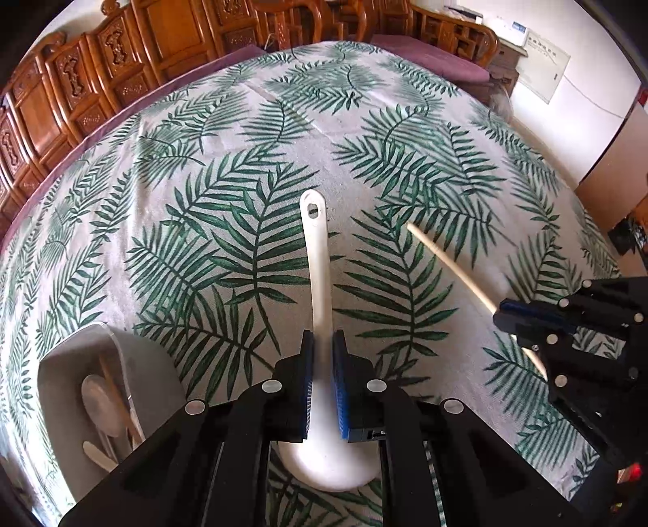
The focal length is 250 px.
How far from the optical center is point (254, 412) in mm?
66

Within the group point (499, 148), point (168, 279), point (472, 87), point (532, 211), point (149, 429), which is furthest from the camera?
point (472, 87)

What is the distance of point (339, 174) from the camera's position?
0.194 m

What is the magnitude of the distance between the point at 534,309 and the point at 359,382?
0.128 m

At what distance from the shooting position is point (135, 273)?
0.163 meters

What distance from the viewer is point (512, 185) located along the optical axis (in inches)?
7.73

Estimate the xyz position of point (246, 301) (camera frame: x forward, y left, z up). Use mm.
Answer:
(154, 49, -16)

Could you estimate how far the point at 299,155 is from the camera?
0.674 feet

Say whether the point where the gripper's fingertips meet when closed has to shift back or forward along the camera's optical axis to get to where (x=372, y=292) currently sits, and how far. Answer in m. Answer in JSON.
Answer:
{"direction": "forward", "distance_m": 0.024}

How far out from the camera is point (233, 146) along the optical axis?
8.49 inches

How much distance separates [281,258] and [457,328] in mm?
126

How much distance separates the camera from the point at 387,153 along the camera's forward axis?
0.673 ft

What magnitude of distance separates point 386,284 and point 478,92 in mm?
1101

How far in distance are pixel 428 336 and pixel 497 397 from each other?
2.80 inches

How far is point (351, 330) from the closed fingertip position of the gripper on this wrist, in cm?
2.3

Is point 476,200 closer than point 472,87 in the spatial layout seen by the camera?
Yes

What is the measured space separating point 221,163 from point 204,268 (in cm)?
11.0

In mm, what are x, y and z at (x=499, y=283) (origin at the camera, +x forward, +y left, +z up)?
(155, -133, -5)

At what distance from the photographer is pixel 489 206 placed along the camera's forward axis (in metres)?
0.183

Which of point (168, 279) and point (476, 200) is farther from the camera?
point (476, 200)

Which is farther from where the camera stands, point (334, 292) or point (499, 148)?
point (499, 148)

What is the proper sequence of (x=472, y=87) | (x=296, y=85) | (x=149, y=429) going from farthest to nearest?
(x=472, y=87)
(x=296, y=85)
(x=149, y=429)

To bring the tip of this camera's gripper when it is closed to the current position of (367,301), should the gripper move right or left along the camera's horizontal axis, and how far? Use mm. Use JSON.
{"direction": "right", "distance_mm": 28}

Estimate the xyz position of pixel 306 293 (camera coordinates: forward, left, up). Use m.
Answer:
(0.155, 0.011, -0.011)

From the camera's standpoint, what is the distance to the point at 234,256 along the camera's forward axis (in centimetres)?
16.7

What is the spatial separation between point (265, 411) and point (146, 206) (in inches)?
8.87

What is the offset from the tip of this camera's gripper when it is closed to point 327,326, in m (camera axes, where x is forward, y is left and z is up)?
(0.004, -0.002, 0.007)
